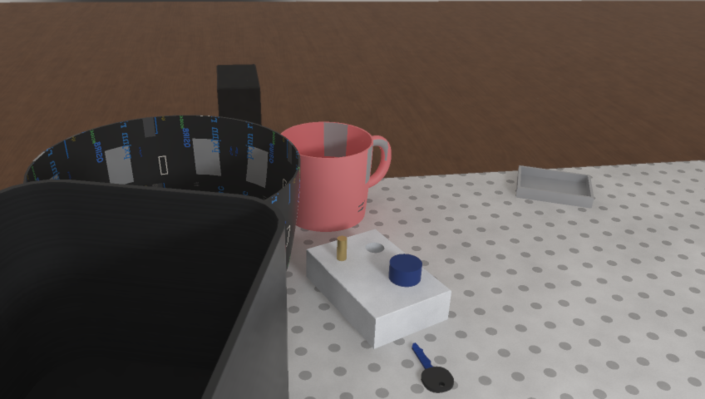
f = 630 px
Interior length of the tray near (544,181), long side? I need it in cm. Around 6.9 centimetres.
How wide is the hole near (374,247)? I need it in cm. Around 1.5 centimetres.
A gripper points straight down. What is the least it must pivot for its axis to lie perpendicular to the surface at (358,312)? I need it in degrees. Around 90 deg.
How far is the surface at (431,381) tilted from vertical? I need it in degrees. Around 90 deg.
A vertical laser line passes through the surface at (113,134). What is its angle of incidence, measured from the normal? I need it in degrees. Around 89 deg.
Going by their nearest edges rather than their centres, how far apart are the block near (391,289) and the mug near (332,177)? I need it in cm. Around 4.6 centimetres.
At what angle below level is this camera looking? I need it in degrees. Around 28 deg.
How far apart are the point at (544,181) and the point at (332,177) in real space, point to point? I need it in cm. Around 25.7 centimetres.
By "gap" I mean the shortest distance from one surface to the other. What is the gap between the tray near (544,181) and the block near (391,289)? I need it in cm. Around 18.7 centimetres.
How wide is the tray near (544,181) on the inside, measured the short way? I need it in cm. Around 5.0 centimetres.
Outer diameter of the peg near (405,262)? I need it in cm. Around 2.4 centimetres.
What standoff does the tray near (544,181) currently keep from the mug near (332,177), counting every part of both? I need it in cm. Around 13.2 centimetres.
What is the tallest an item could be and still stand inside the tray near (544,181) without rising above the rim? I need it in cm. Around 0.9 centimetres.
